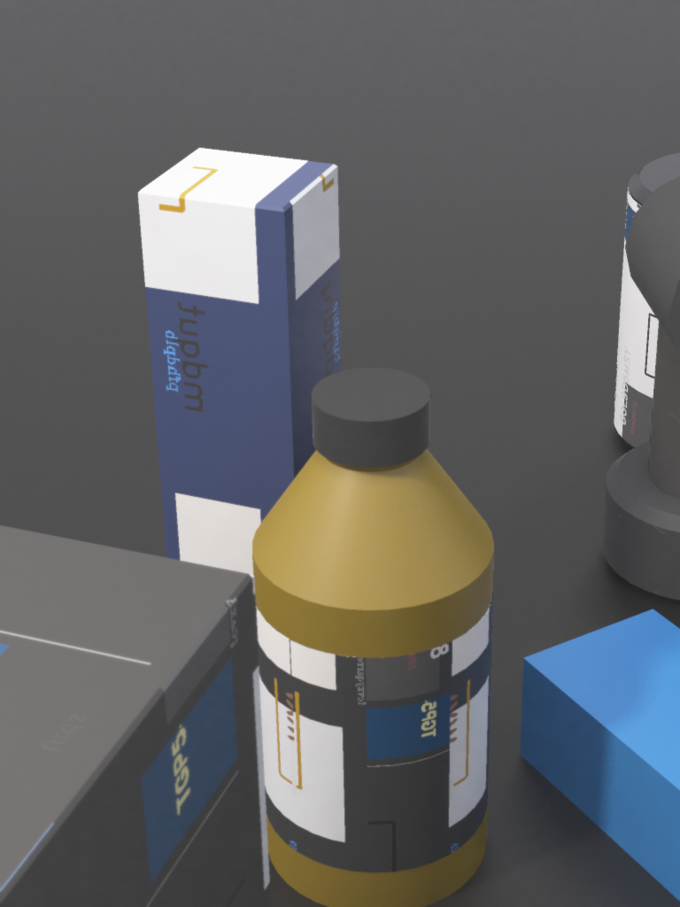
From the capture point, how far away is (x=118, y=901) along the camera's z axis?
11.53 inches

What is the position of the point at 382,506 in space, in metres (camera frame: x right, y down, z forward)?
(0.010, 0.013, 0.443)

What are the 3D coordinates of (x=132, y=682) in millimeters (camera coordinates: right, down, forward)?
(-35, 38, 298)

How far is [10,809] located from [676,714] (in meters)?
0.278

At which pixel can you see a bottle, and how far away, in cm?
[374, 656], 44.7 cm

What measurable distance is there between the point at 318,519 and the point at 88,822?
0.584ft

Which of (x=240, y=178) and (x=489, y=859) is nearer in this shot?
(x=240, y=178)

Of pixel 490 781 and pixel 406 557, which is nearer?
pixel 406 557

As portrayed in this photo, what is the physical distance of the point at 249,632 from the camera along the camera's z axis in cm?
33.0

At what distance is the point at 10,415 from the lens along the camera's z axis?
0.754m

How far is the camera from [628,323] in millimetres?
693

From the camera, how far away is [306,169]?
0.478 meters

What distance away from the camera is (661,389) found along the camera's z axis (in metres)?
0.604

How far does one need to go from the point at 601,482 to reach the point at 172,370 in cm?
25.5

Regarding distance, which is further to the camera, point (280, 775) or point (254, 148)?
point (254, 148)

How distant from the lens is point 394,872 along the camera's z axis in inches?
18.99

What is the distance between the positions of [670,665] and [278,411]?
0.143m

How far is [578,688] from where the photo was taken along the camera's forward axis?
0.517 meters
